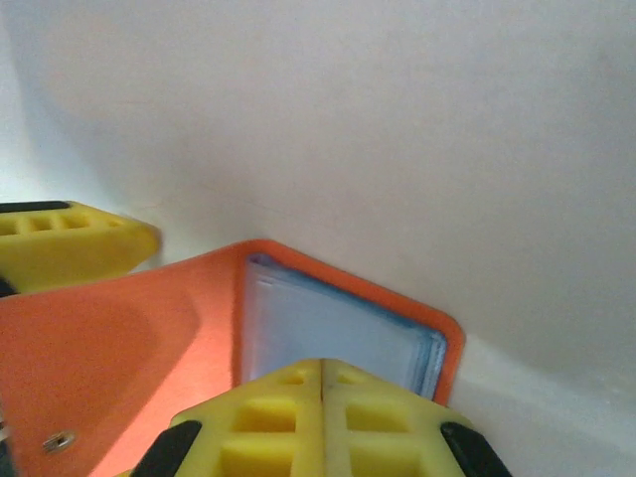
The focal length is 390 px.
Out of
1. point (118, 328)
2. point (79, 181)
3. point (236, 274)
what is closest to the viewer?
point (118, 328)

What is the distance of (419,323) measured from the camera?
0.107 metres

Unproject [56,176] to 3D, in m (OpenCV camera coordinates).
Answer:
(-0.156, -0.037, 0.233)

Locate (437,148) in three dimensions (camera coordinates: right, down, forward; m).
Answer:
(0.029, -0.021, 0.092)

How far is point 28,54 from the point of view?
21.0 cm

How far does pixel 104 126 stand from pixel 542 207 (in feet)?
0.602

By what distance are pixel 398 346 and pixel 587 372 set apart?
46 millimetres

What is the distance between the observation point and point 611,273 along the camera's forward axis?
0.078 meters

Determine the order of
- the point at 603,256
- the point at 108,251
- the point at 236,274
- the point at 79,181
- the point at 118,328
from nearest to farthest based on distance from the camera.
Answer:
the point at 603,256 → the point at 118,328 → the point at 236,274 → the point at 108,251 → the point at 79,181

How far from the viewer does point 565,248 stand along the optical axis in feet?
0.268

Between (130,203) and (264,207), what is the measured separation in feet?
0.297

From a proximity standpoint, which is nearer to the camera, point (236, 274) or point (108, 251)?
point (236, 274)

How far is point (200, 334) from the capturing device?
5.08 inches

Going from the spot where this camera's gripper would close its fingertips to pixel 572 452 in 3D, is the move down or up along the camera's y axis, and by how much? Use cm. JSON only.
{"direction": "down", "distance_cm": 1.8}

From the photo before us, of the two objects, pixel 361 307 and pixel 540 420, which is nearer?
pixel 540 420

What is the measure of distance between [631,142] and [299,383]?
7.8 cm

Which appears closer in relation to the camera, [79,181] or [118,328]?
[118,328]

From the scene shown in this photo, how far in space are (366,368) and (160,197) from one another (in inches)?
4.43

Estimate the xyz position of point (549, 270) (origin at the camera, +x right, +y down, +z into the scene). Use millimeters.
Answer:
(51, 7, 85)

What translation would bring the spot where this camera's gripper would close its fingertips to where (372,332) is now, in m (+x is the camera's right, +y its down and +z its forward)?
(0.016, -0.005, 0.024)

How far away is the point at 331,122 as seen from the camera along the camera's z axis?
4.23 inches

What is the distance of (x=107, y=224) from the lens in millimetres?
168

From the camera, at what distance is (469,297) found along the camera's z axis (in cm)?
9.7

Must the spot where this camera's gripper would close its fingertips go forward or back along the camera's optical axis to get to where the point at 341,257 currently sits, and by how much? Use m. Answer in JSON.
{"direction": "forward", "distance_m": 0.025}

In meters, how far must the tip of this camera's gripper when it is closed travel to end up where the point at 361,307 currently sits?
0.030

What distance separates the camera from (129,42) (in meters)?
0.153

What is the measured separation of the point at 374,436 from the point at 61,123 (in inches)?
9.02
